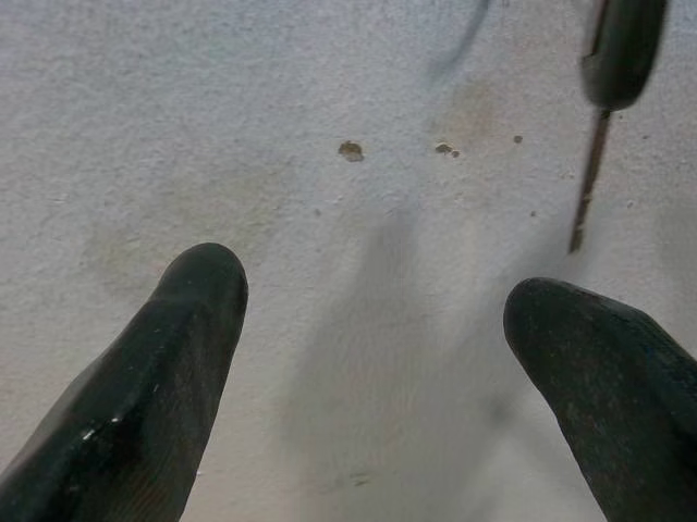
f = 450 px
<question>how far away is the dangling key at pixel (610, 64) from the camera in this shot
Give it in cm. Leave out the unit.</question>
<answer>10.7</answer>
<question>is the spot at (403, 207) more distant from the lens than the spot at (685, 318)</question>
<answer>nope</answer>
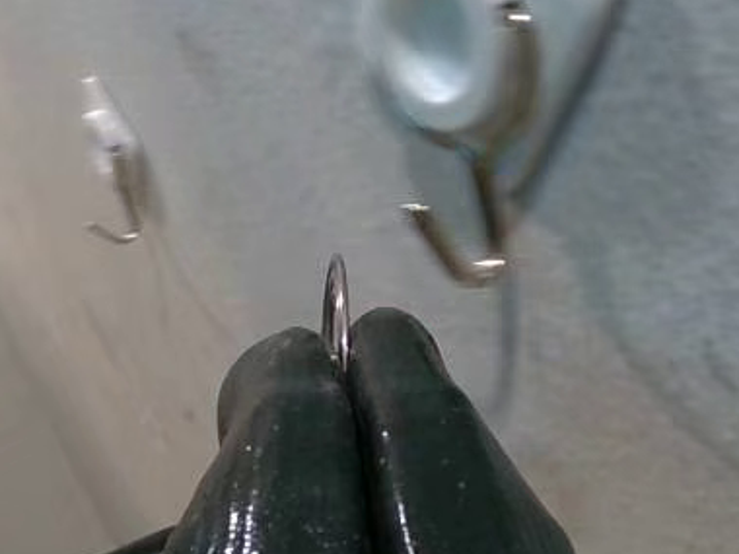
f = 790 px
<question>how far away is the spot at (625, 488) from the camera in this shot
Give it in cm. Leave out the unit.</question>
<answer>14.8</answer>
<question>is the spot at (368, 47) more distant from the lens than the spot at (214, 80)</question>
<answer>nope</answer>
